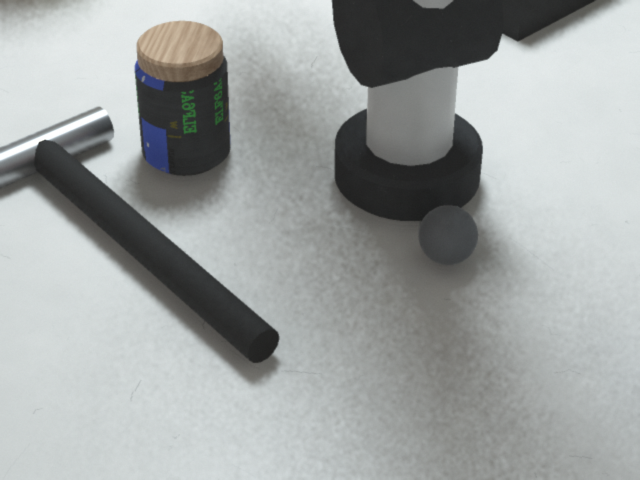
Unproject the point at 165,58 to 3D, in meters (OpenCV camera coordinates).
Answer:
(-0.105, -0.124, 0.992)

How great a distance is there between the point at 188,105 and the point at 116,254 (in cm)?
11.5

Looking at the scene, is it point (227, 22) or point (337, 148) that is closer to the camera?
point (337, 148)

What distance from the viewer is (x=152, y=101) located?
100.8cm

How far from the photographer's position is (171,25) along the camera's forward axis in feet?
3.363

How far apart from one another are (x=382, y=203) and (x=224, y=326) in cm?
16.4

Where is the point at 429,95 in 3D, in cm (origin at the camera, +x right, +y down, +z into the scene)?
(7.3, -9.6, 96.8)

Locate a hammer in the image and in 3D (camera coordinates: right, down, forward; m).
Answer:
(132, 227), at (-0.124, -0.008, 0.965)

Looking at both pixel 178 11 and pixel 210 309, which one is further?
pixel 178 11

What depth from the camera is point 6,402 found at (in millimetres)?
874

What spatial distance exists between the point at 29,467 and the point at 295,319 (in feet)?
0.646

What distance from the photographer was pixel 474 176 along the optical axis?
3.324 ft

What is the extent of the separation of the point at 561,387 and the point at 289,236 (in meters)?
0.221

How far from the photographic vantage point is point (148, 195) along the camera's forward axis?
103.1cm

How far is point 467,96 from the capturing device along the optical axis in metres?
1.131

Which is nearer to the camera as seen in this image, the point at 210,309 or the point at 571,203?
the point at 210,309

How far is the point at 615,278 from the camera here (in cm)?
96.6

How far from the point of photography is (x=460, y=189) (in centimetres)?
100.4
